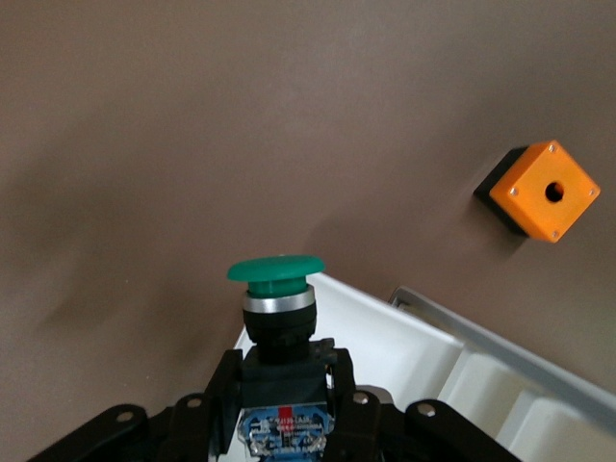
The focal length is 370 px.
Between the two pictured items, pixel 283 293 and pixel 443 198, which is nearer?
pixel 283 293

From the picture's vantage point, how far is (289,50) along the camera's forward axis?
1.277 ft

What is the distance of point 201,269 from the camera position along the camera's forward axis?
404 mm

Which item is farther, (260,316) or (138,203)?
(138,203)

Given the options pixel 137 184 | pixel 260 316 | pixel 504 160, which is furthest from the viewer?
pixel 504 160

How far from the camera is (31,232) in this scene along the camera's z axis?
38.0 cm

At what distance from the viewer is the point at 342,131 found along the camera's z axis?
0.41 meters

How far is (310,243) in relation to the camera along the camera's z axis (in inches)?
16.31

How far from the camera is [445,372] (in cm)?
33.5

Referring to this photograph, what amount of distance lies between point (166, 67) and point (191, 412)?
36.4cm

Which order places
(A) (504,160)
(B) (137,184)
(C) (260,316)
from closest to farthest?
1. (C) (260,316)
2. (B) (137,184)
3. (A) (504,160)

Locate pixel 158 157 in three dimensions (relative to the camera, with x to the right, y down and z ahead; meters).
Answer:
(-0.158, -0.078, 0.386)

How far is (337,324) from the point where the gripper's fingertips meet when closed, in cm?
17.8

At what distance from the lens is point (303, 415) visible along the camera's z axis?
5.34 inches

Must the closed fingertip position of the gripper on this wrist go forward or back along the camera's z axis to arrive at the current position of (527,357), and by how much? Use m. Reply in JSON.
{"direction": "forward", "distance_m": 0.057}

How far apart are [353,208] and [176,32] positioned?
25.8 cm

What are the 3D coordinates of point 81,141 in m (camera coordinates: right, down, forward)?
(-0.233, -0.093, 0.375)

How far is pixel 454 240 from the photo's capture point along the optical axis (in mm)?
432

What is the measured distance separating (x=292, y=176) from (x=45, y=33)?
0.908 feet

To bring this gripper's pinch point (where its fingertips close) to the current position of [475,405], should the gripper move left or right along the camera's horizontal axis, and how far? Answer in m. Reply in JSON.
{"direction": "right", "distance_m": 0.124}

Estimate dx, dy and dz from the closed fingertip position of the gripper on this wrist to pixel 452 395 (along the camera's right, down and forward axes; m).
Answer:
(0.115, 0.060, 0.108)

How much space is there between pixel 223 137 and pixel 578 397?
0.36 metres

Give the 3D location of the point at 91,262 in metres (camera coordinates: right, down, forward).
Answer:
(-0.230, 0.031, 0.390)

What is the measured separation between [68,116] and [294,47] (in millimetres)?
240

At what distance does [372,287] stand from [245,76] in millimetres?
268

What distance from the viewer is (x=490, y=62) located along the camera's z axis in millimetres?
414

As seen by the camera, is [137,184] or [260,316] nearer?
[260,316]
